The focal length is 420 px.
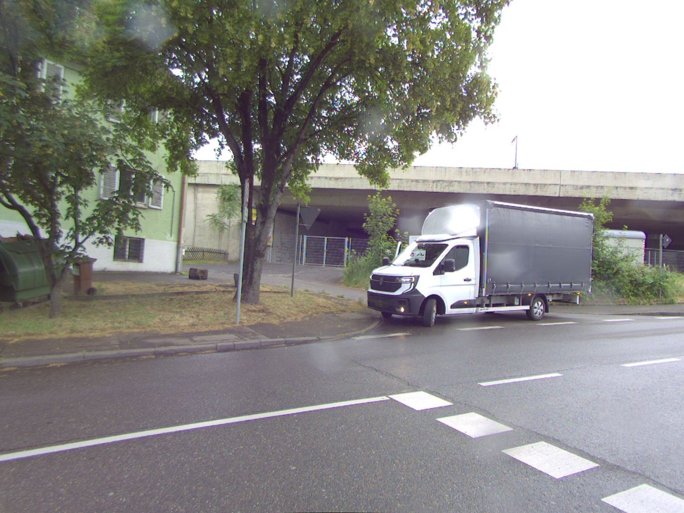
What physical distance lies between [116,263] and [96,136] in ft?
35.4

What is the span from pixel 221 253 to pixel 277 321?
23.7m

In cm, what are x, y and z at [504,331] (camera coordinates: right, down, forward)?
(366, 164, 954)

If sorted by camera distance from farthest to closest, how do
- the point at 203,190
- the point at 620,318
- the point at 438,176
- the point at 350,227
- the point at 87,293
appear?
the point at 350,227 > the point at 203,190 > the point at 438,176 > the point at 620,318 > the point at 87,293

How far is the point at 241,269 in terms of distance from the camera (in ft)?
36.9

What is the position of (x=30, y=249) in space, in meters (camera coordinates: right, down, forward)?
(-6.77, -0.16, 9.03)

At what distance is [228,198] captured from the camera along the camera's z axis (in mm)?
31942

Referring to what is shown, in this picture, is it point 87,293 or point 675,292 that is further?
point 675,292

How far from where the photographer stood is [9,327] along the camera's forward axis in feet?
25.1

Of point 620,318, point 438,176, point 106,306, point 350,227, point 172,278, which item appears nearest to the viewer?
point 106,306

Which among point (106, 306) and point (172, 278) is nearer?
point (106, 306)

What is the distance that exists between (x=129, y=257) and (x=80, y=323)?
9160 millimetres

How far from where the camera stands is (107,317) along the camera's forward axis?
8761 millimetres

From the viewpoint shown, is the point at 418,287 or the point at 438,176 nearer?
the point at 418,287

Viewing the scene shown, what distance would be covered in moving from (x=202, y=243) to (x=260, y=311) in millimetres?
23615

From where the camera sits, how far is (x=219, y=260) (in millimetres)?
28307

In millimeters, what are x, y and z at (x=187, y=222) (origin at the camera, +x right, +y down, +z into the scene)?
(-11919, -2490, 32390)

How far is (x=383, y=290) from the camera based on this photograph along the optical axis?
1084cm

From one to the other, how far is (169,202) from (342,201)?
17392mm

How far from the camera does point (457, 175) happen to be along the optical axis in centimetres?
2975

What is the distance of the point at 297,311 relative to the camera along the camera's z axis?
10.9 metres

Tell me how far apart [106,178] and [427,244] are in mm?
12092

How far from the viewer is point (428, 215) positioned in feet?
41.5
